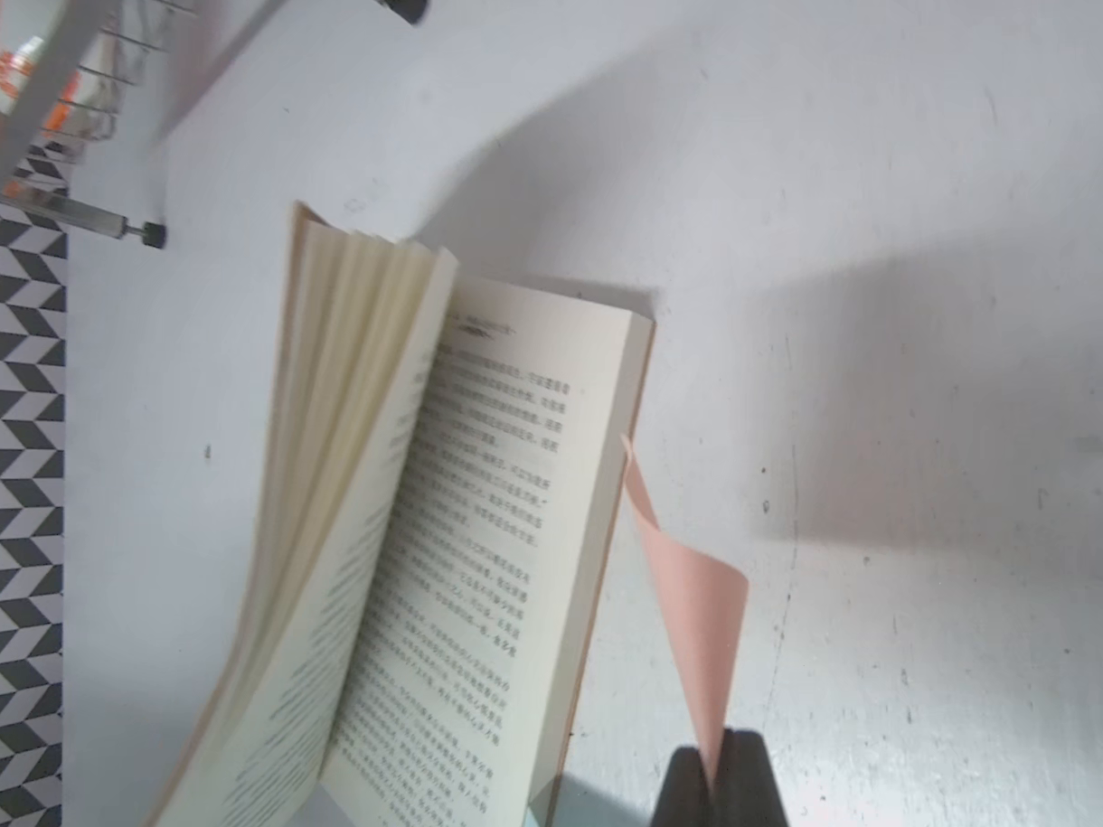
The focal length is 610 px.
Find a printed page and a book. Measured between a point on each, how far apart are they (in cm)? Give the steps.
Printed page: pixel (459, 693), depth: about 21.6 cm
Book: pixel (454, 396), depth: about 22.3 cm
Difference in the image plane: about 9.9 cm
Depth difference = 22.3 - 21.6 = 0.7 cm
Total distance = sqrt(difference in the image plane^2 + depth difference^2) = sqrt(9.9^2 + 0.7^2) = 9.9 cm
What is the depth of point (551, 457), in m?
0.195
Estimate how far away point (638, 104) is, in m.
0.188
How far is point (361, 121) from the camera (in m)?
0.276
